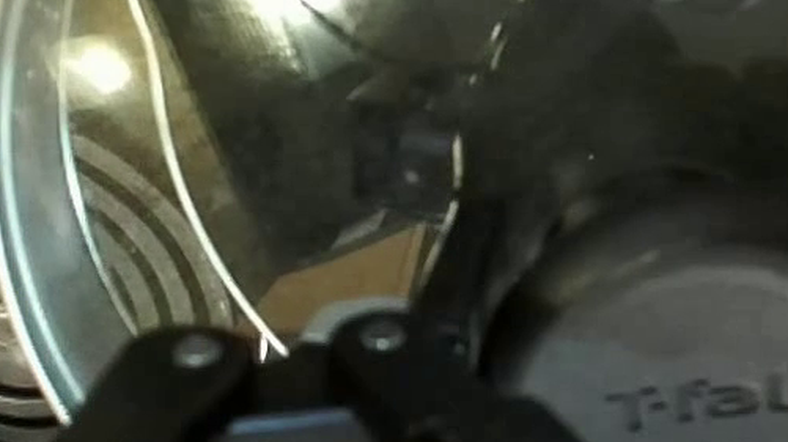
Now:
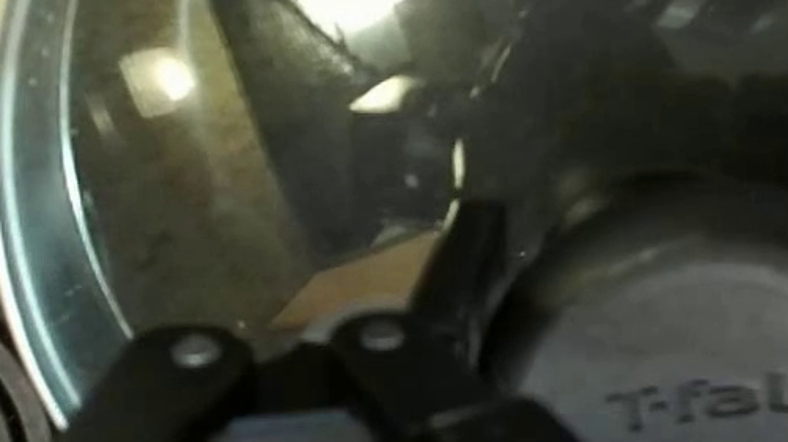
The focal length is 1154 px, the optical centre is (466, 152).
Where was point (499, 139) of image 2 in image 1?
moved
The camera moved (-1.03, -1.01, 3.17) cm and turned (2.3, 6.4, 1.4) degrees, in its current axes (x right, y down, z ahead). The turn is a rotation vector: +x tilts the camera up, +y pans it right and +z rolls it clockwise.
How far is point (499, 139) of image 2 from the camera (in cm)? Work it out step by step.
In image 1: it moved, so can't triangulate
Depth by eye ≈ 17.7 cm
